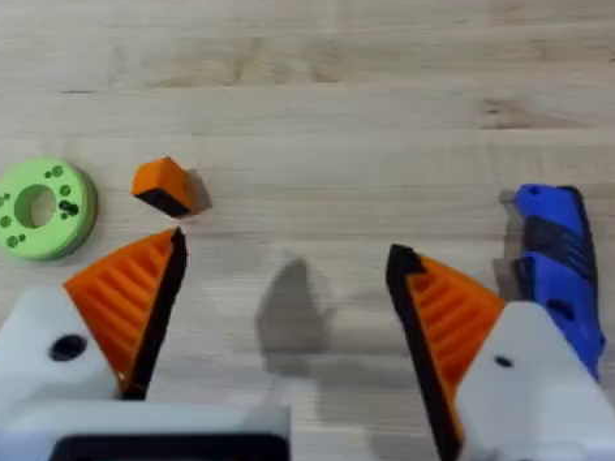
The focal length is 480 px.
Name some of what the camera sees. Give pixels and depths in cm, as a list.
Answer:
- blue screwdriver [554,257]: 33.8 cm

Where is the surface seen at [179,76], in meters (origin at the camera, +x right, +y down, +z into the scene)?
(-0.115, -0.138, 0.419)

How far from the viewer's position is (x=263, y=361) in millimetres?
374

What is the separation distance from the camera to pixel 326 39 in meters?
0.41

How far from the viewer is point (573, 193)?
1.136ft

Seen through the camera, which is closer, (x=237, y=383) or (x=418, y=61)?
(x=237, y=383)

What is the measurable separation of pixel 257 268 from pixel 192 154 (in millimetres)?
115

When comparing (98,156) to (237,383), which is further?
(98,156)

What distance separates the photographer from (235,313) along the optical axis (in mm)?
382

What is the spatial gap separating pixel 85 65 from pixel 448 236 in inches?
14.00

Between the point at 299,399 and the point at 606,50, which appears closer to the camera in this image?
the point at 299,399

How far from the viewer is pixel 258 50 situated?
1.369 feet

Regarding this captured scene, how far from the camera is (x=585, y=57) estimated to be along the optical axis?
1.300 feet

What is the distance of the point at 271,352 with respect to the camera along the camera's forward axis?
1.230 ft

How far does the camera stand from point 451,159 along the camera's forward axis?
390mm

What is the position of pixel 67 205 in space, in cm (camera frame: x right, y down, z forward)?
(-19.6, -2.1, 37.7)

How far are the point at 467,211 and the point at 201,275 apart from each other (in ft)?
0.72

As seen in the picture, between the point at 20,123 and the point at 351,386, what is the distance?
37.2cm
